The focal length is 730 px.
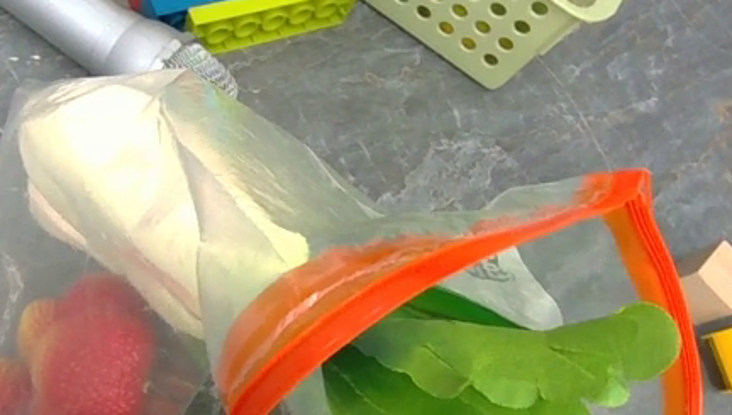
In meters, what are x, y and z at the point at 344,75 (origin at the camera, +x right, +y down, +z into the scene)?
(-0.013, -0.071, 0.413)

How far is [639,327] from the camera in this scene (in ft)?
0.628

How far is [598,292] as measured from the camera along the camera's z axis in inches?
16.70

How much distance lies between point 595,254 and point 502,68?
0.115 meters

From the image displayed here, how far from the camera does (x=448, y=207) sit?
15.89 inches

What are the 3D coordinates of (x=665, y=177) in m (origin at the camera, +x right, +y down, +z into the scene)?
(0.174, -0.016, 0.470)

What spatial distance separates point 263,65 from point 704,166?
277 mm

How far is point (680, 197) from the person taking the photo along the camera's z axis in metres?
0.469

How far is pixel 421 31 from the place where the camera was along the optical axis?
429 mm

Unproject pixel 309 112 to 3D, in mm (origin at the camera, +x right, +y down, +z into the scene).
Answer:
(-31, -49, 395)

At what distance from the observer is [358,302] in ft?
0.381

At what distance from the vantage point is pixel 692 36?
52.5cm

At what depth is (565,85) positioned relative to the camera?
0.469m

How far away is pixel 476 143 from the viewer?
42.8cm

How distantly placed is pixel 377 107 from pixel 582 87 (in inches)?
5.39
